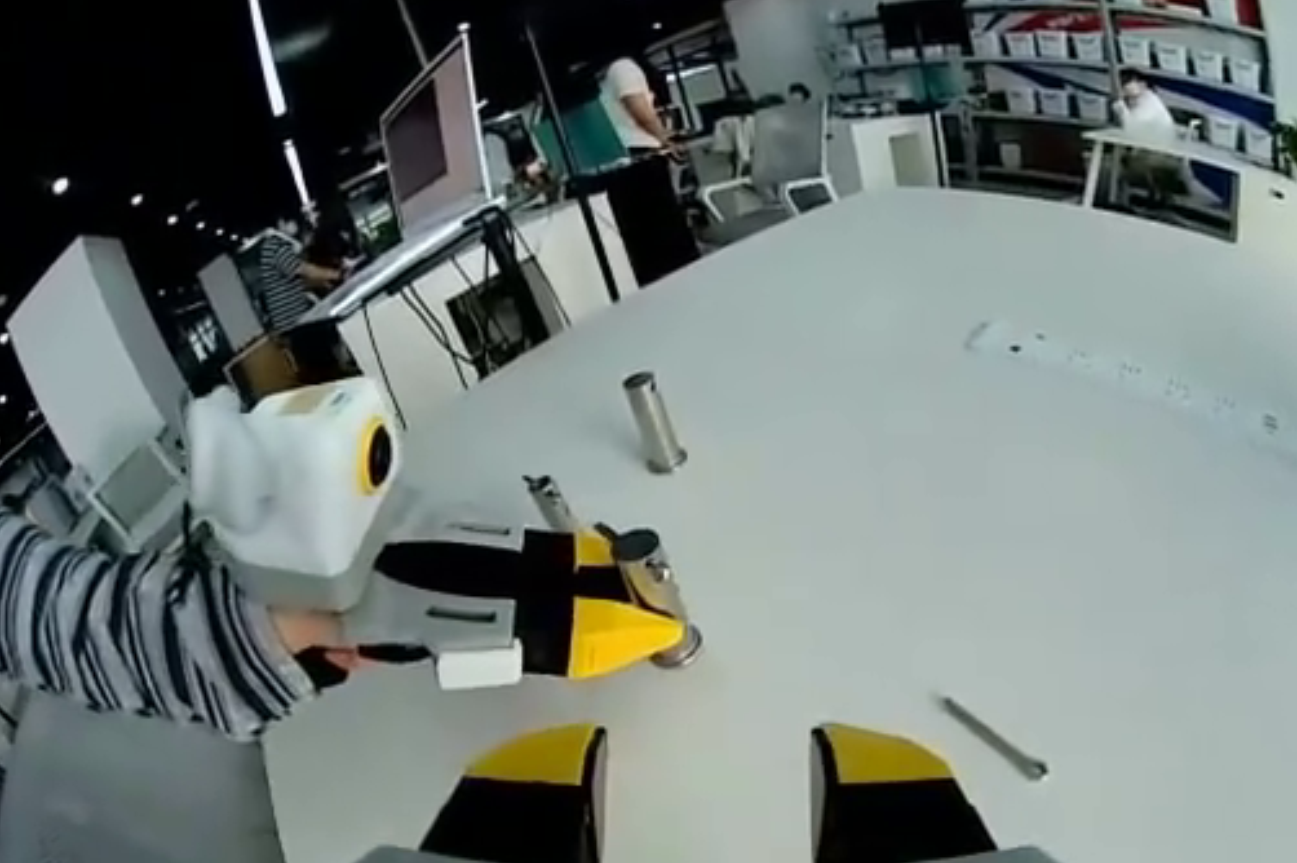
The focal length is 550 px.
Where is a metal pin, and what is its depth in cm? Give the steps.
Pixel: (665, 450)
Opposite edges: (631, 375), (671, 471)
Size in the image = √((671 - 631)² + (471 - 375)²) = 104 px
Real size ≈ 6.7 cm
Depth = focal length × real size / size in the image = 550 × 6.7 / 104 = 35.4 cm
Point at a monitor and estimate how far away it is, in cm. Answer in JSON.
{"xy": [430, 127], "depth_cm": 59.2}
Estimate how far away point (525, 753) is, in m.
0.094
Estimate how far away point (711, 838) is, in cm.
17.0
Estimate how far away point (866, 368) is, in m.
0.389
